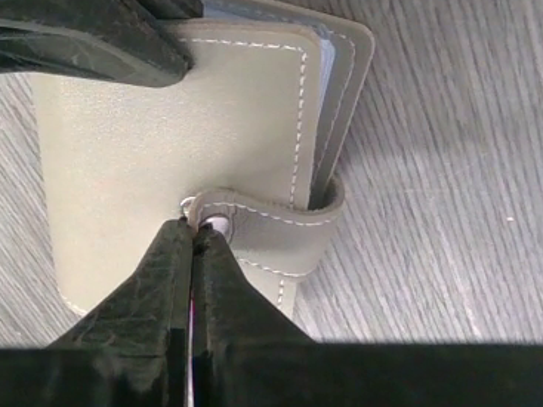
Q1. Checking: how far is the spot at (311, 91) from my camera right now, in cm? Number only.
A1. 12

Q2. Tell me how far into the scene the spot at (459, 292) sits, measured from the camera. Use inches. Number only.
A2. 7

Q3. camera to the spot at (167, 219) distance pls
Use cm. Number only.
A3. 15

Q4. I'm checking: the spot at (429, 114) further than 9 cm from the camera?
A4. yep

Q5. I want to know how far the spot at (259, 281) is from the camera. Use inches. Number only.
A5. 6

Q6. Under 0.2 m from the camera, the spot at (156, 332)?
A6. yep

